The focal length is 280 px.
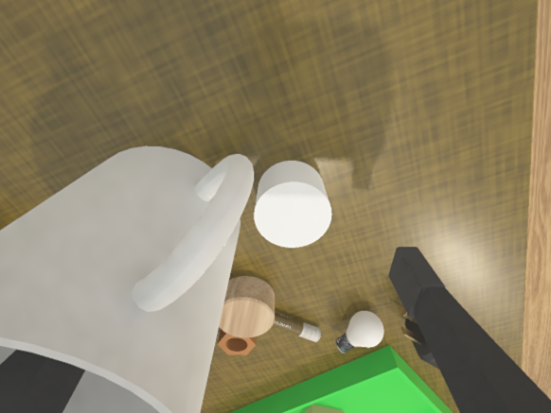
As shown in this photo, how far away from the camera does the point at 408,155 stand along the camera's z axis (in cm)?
15.4

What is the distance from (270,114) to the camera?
0.144 metres

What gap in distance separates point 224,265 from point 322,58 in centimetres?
10.7

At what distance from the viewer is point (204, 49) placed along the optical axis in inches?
5.09

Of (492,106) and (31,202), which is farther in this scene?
(31,202)

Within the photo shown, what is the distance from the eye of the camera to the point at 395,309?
8.53 inches

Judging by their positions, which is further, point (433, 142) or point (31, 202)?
point (31, 202)

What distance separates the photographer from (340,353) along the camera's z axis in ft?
0.806

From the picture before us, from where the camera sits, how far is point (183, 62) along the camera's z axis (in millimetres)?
132

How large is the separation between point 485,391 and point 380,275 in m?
0.131

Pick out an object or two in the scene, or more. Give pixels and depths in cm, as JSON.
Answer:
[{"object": "nut", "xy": [236, 344], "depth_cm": 22.7}, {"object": "mug", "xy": [97, 295], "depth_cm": 7.2}, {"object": "cylinder", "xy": [292, 205], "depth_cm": 13.8}, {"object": "battery", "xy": [296, 327], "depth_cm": 21.5}, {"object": "bulb", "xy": [361, 332], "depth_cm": 19.9}]

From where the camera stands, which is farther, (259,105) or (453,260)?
(453,260)

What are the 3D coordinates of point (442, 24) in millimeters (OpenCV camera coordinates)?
(75, -82, 122)

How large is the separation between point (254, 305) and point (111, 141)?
0.424 feet

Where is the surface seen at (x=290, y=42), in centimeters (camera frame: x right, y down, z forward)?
(0.7, -7.6, 12.7)

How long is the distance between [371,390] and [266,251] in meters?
0.192

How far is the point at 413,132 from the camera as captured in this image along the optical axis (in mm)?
147

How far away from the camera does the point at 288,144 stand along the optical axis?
0.497ft
